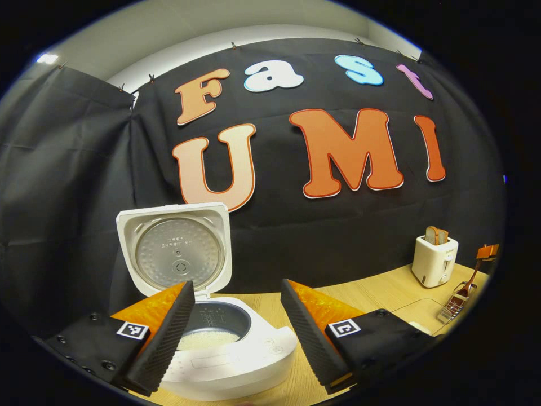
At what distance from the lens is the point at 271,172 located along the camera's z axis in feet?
1.64

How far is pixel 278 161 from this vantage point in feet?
1.62

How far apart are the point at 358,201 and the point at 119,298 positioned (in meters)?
0.90

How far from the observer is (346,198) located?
1.577 ft

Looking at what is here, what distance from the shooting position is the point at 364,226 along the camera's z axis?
0.50 meters

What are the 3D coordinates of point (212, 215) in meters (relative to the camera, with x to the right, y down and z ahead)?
(-0.112, 0.028, 0.338)

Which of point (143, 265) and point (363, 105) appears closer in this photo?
point (143, 265)

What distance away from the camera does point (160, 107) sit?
2.072ft

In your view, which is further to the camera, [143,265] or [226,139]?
[226,139]

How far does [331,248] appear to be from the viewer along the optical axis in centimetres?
52.8

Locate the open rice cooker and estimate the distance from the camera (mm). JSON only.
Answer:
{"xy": [212, 316], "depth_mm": 334}

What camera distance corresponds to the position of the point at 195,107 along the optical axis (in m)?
0.57

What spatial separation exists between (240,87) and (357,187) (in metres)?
0.55

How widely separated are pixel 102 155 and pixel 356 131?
0.93 meters

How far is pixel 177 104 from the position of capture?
1.975 feet

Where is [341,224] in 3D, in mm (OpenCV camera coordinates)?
(212, 70, 505)

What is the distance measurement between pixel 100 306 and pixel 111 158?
27.48 inches
